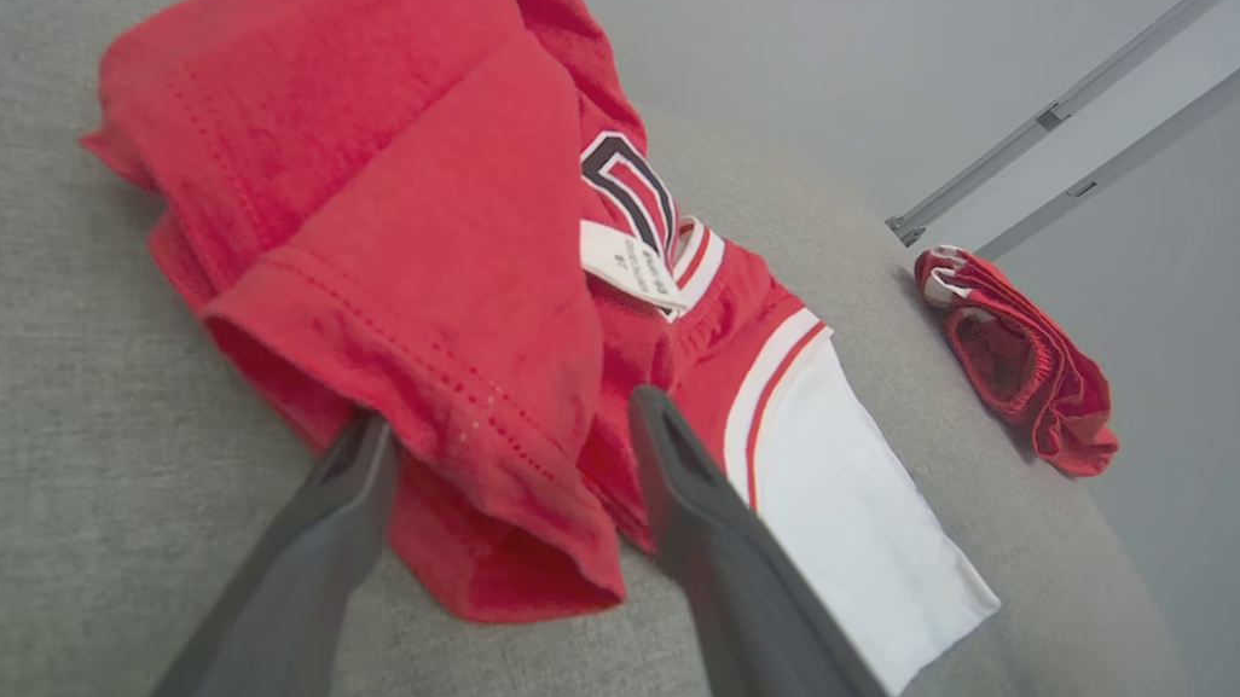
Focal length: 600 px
Operator: Depth to the red cloth at <1038, 382>, please. Measure in millimeters. Roughly is fine.
Robot: 351 mm
Operator: Estimate the true distance between the red cloth at <1038, 382> and the white tag at <619, 257>. Measure in millimeters. Roughly is fine.
Robot: 349 mm
Operator: Depth reading at the white tag (millimeters)? Roughly is fine.
Robot: 151 mm
Operator: How long is the red cloth at <1038, 382> from one end to the other (millimeters)? Roughly is fine.
Robot: 181 mm
